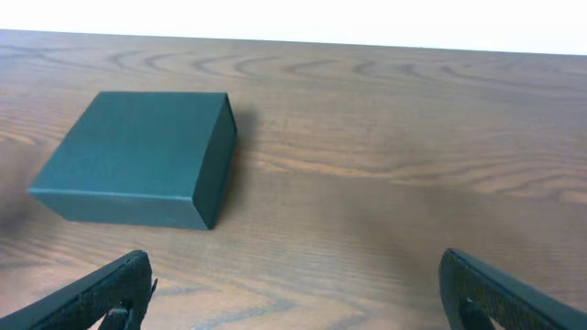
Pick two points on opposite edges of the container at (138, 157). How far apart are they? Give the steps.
Real size ≈ 19.1 cm
Opposite edges: (127, 223), (137, 92)
Size in the image = √((137 − 127)² + (223 − 92)²) = 131 px
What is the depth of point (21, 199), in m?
0.440
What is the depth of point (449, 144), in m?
0.459
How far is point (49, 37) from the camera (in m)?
0.719
